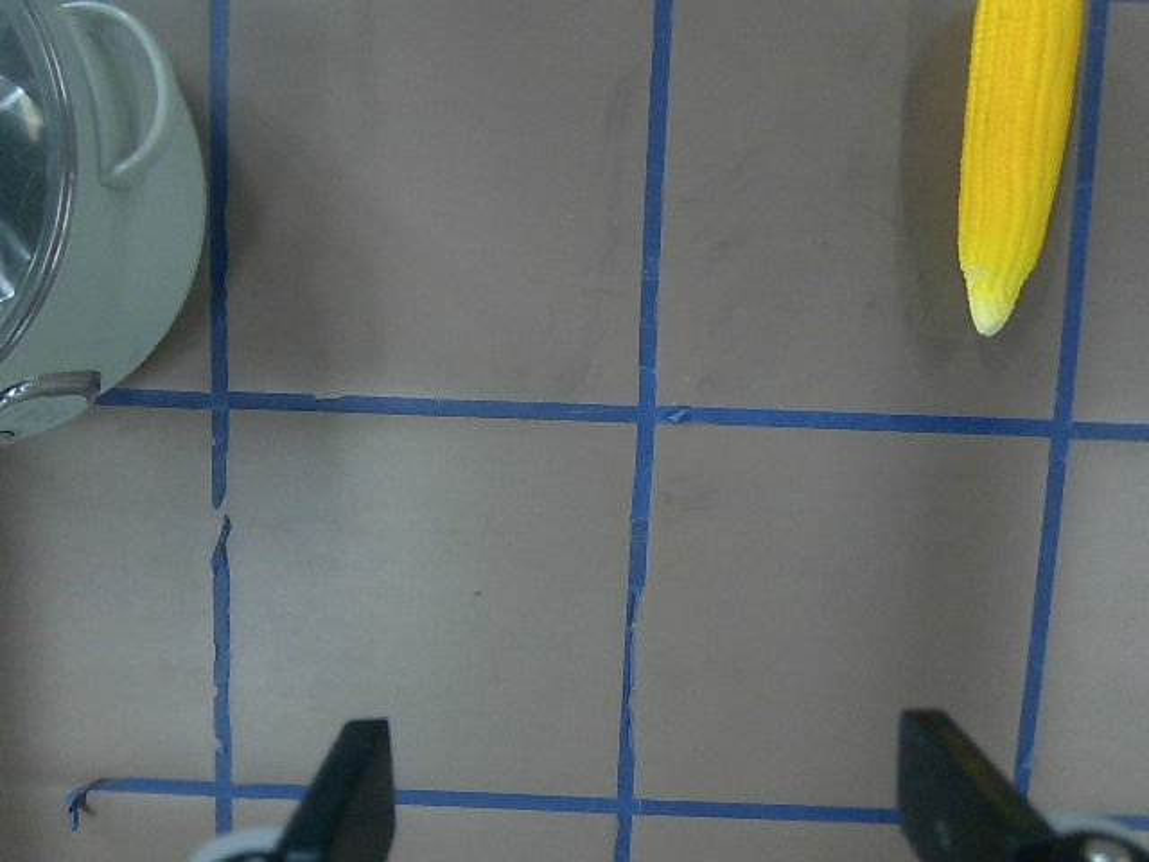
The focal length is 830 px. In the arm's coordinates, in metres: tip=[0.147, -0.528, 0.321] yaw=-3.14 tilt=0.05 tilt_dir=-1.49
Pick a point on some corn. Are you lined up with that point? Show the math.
Corn: pixel (1027, 40)
Spot straight below the gripper: (606, 505)
Error right in the picture ≈ 0.211 m
Error up in the picture ≈ 0.236 m
Picture right, in the arm's axes = (cos(yaw), sin(yaw)) = (cos(-3.14), sin(-3.14)) = (-1.000, -0.002)
Picture up, in the arm's axes = (-sin(yaw), cos(yaw)) = (0.002, -1.000)
Move = error right × picture right + error up × picture up = 0.211 × (-1.000, -0.002) + 0.236 × (0.002, -1.000) = (-0.211, -0.236) m
New position = tip + move = (0.147, -0.528) + (-0.211, -0.236) = (-0.064, -0.764) m
Length of the move = √((-0.211)² + (-0.236)²) = 0.317 m
Lined up (within 0.02 m)? 0.317 ≥ 0.02, so no
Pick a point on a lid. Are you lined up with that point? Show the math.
Lid: pixel (29, 268)
Spot straight below the gripper: (606, 505)
Error right in the picture ≈ -0.236 m
Error up in the picture ≈ 0.120 m
Picture right, in the arm's axes = (cos(yaw), sin(yaw)) = (cos(-3.14), sin(-3.14)) = (-1.000, -0.002)
Picture up, in the arm's axes = (-sin(yaw), cos(yaw)) = (0.002, -1.000)
Move = error right × picture right + error up × picture up = -0.236 × (-1.000, -0.002) + 0.120 × (0.002, -1.000) = (0.236, -0.120) m
New position = tip + move = (0.147, -0.528) + (0.236, -0.120) = (0.383, -0.648) m
Length of the move = √(0.236² + (-0.120)²) = 0.265 m
Lined up (within 0.02 m)? 0.265 ≥ 0.02, so no
